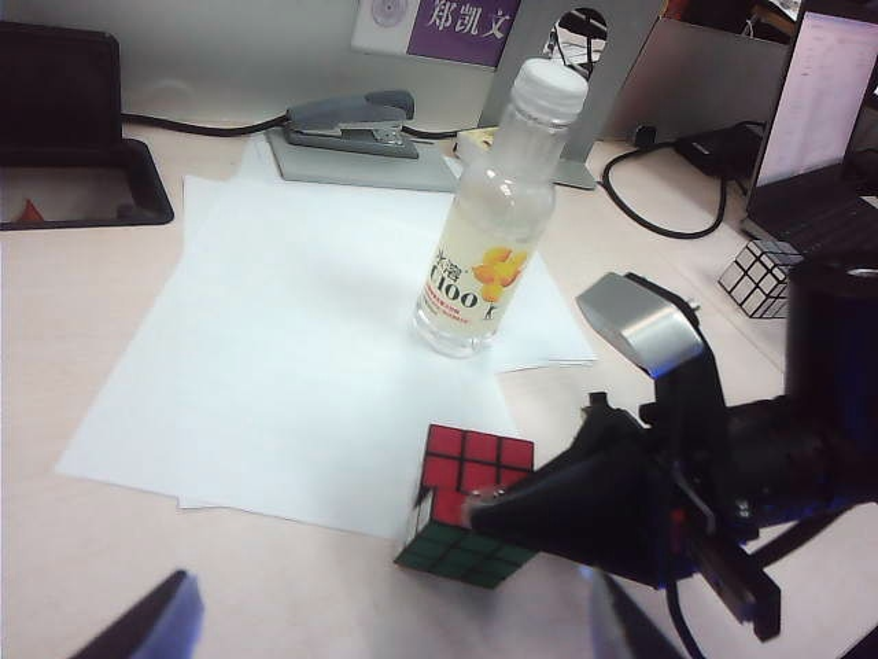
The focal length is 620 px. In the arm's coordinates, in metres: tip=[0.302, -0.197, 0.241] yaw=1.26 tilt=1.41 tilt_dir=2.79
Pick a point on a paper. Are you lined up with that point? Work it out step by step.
Paper: pixel (275, 357)
Spot straight below the gripper: below the image
Offset right in the image ≈ -0.058 m
Offset up in the image ≈ 0.251 m
Image right, in the arm's axes = (cos(yaw), sin(yaw)) = (cos(1.26), sin(1.26)) = (0.306, 0.952)
Image up, in the arm's axes = (-sin(yaw), cos(yaw)) = (-0.952, 0.306)
Move = offset right × image right + offset up × image up = -0.058 × (0.306, 0.952) + 0.251 × (-0.952, 0.306) = (-0.257, 0.022) m
New position = tip + move = (0.302, -0.197) + (-0.257, 0.022) = (0.045, -0.175) m
Distance to move = √((-0.257)² + 0.022²) = 0.258 m
Lined up (within 0.02 m)? 0.258 ≥ 0.02, so no
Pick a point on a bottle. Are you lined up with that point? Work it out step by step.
Bottle: pixel (491, 225)
Spot straight below the gripper: below the image
Offset right in the image ≈ 0.054 m
Offset up in the image ≈ 0.286 m
Image right, in the arm's axes = (cos(yaw), sin(yaw)) = (cos(1.26), sin(1.26)) = (0.306, 0.952)
Image up, in the arm's axes = (-sin(yaw), cos(yaw)) = (-0.952, 0.306)
Move = offset right × image right + offset up × image up = 0.054 × (0.306, 0.952) + 0.286 × (-0.952, 0.306) = (-0.256, 0.139) m
New position = tip + move = (0.302, -0.197) + (-0.256, 0.139) = (0.046, -0.058) m
Distance to move = √((-0.256)² + 0.139²) = 0.291 m
Lined up (within 0.02 m)? 0.291 ≥ 0.02, so no
